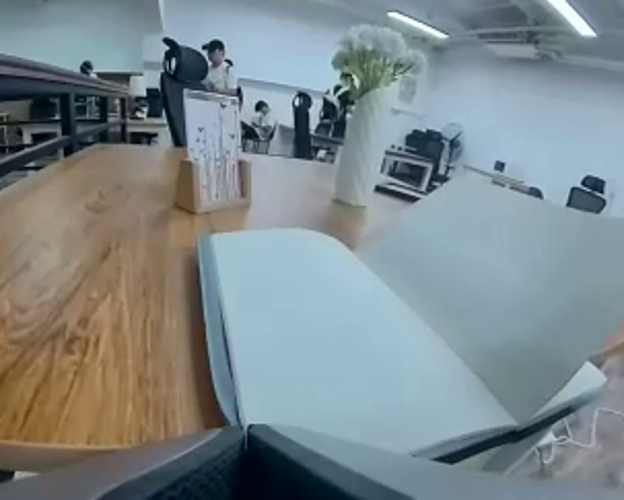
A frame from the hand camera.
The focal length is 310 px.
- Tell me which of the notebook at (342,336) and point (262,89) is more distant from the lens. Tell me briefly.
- Measured from the camera, the farther of the notebook at (342,336) and point (262,89) is point (262,89).
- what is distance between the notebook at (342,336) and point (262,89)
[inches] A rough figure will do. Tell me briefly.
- Point (262,89) lies at a distance from the notebook at (342,336) of about 229 inches.
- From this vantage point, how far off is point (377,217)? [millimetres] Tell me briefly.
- Along the camera's viewing axis, point (377,217) is 535 millimetres out.
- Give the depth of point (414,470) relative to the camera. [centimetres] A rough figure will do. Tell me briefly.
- The distance between the lens and point (414,470) is 7 centimetres.
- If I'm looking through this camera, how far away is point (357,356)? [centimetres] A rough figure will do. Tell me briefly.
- In camera coordinates, point (357,356) has a depth of 16 centimetres.
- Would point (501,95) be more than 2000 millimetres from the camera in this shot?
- yep
